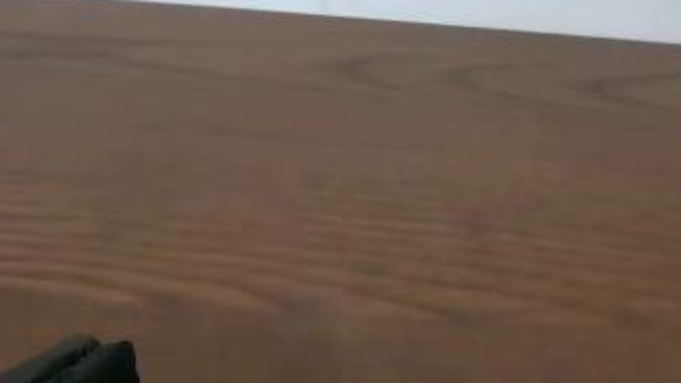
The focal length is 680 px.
- Along the optical axis, what's the offset from the spot at pixel [36, 202] to the spot at pixel [36, 75]?
- 116 mm.
- Am I right that the spot at pixel [611, 367] is closer to the camera than the spot at pixel [169, 217], or not? Reply YES or NO.
- YES.
- Measure how far the spot at pixel [36, 202] and the spot at pixel [36, 75] are from each other.
- 154 mm.
